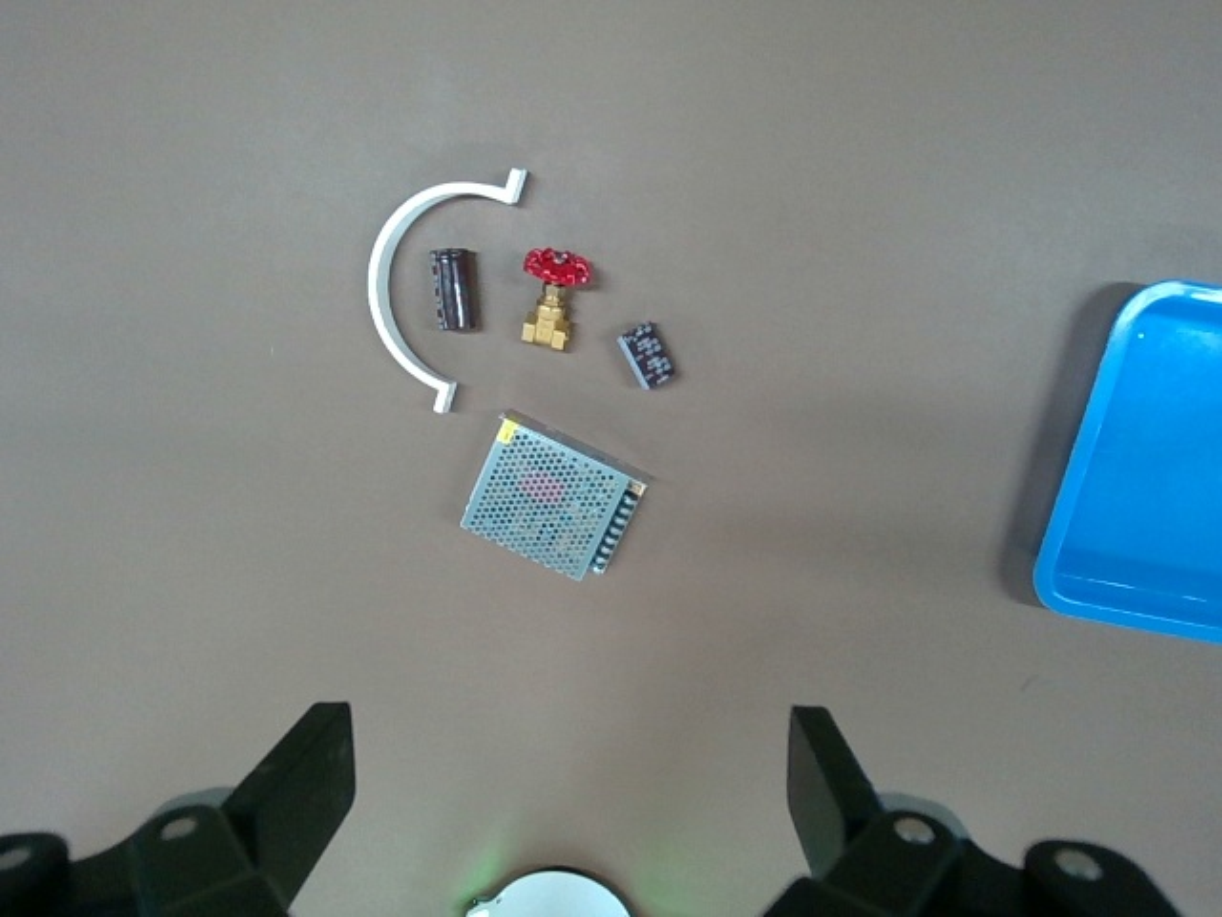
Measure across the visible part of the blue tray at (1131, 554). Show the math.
True size ~ 25.0 cm
Edge pixels: (1128, 304), (1128, 625)
Apparent size = 625 - 304 = 321 px
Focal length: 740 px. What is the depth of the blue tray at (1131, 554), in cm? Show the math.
Depth = focal length * true size / apparent size = 740 * 25.0 / 321 = 57.6 cm
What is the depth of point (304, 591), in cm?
67.0
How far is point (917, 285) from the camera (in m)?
0.569
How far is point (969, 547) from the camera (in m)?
0.612
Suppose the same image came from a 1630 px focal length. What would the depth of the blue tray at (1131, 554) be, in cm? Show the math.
Depth = focal length * true size / apparent size = 1630 * 25.0 / 321 = 126.9 cm
